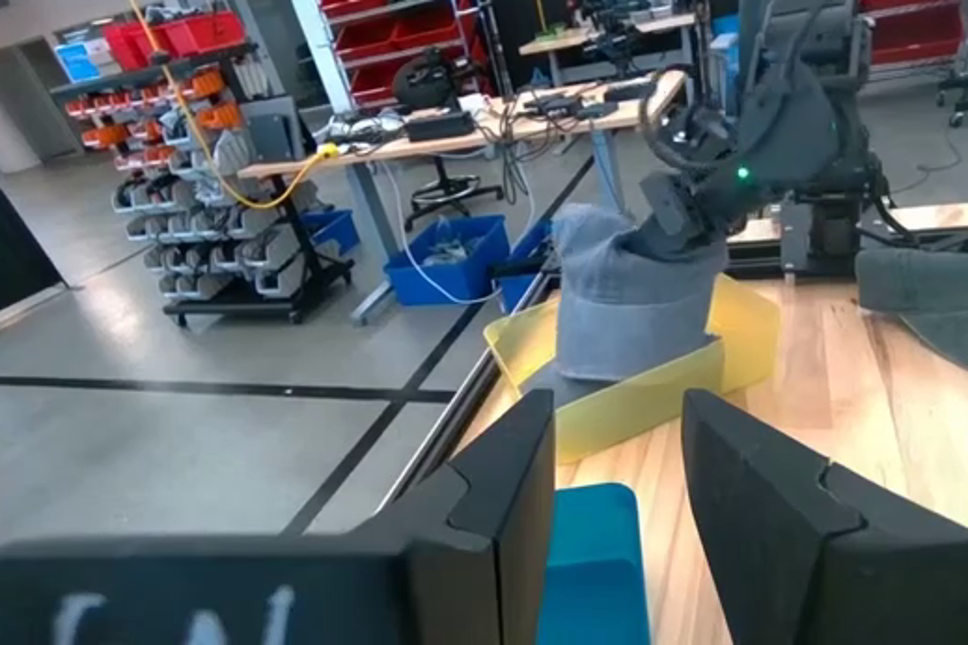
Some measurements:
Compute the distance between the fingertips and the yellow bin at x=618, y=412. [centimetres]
42.7
